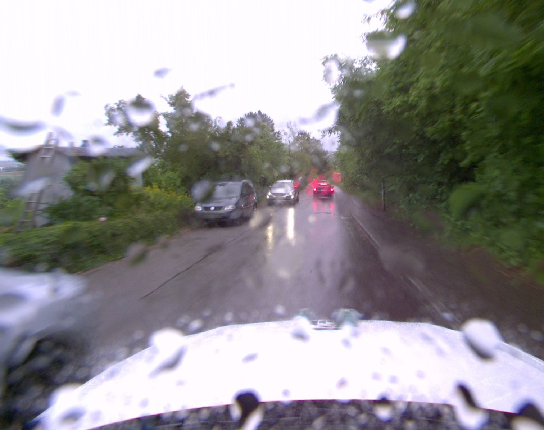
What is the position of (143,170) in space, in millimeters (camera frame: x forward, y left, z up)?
(14714, 5010, 1795)

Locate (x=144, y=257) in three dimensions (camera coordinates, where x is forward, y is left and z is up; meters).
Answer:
(7.84, 2.59, -0.85)

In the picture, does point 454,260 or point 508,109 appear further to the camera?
point 454,260

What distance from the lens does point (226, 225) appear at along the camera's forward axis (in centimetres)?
1366

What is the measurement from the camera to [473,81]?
4656mm

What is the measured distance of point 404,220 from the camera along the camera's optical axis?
38.9 feet

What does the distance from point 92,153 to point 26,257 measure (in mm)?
11054

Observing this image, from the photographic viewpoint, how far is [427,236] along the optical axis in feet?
27.5

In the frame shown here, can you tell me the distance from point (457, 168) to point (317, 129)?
4461 mm

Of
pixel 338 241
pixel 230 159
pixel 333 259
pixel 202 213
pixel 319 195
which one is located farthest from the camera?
pixel 319 195

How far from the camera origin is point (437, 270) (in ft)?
17.0

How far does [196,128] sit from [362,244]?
482 inches

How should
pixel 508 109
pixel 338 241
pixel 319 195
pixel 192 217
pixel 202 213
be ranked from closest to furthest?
pixel 508 109, pixel 338 241, pixel 202 213, pixel 192 217, pixel 319 195

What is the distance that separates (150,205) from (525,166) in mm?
10430

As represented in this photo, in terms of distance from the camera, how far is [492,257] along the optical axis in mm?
5535

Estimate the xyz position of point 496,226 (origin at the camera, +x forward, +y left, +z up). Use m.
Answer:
(6.84, -4.77, -0.25)

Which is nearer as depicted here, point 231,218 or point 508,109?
point 508,109

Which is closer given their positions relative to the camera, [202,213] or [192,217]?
[202,213]

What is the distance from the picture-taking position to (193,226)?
1385 centimetres

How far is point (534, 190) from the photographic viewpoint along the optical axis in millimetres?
4566

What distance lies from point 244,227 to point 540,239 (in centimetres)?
902

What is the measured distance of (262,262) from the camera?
6869 millimetres

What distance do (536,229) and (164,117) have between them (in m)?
18.5
